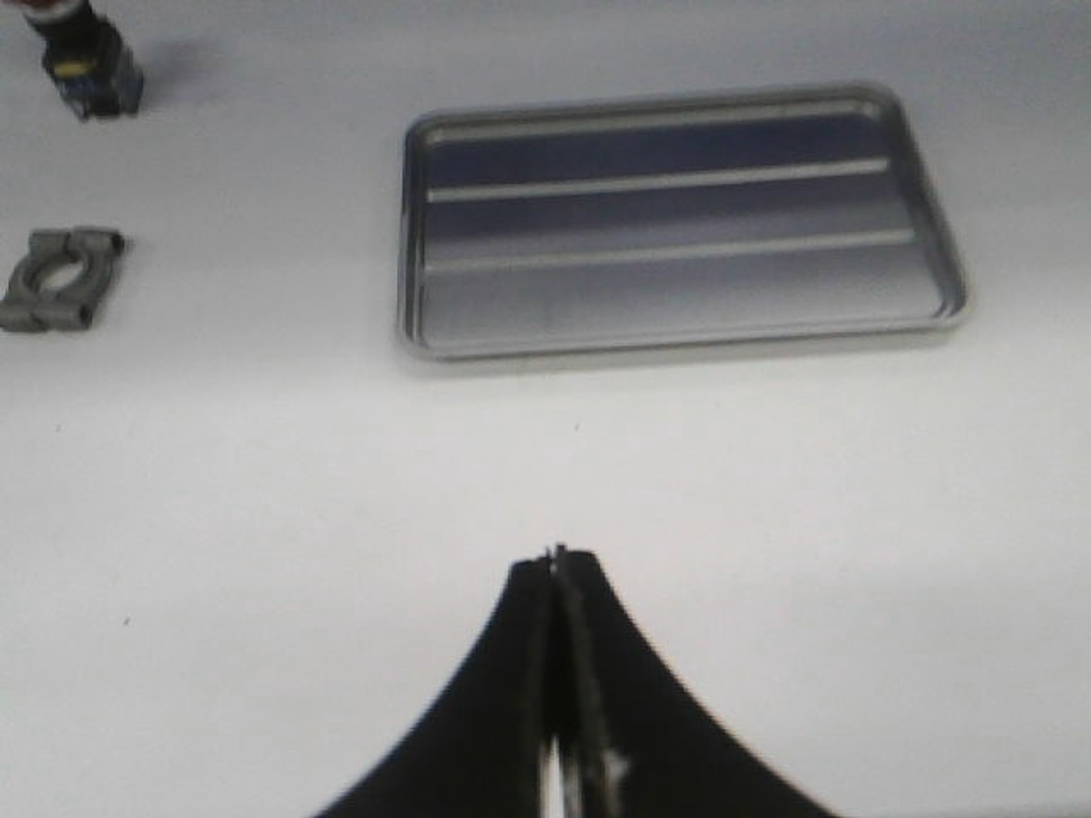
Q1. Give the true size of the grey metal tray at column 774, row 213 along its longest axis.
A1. It comes to about 23.7 centimeters.

